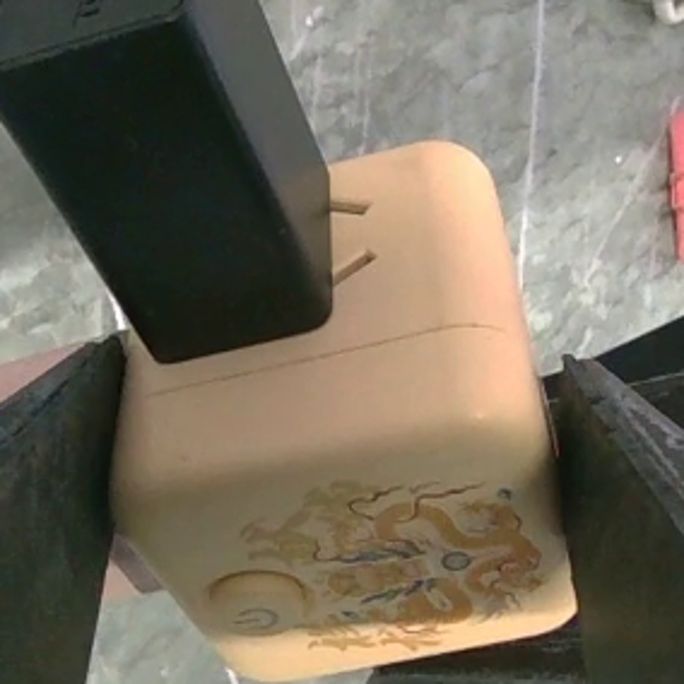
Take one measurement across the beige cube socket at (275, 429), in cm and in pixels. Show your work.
True size: about 5.4 cm
Opposite edges: (113, 462), (536, 377)
Size in pixels = sqrt((536 - 113)^2 + (462 - 377)^2) = 431 px
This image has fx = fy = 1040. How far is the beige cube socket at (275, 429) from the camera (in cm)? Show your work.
Depth = focal length * true size / size in pixels = 1040 * 5.4 / 431 = 13.0 cm
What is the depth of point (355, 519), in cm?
13.2
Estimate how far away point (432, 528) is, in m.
0.13
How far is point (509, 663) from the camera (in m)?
0.18
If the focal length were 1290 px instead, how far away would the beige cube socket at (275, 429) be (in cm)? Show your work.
Depth = focal length * true size / size in pixels = 1290 * 5.4 / 431 = 16.2 cm
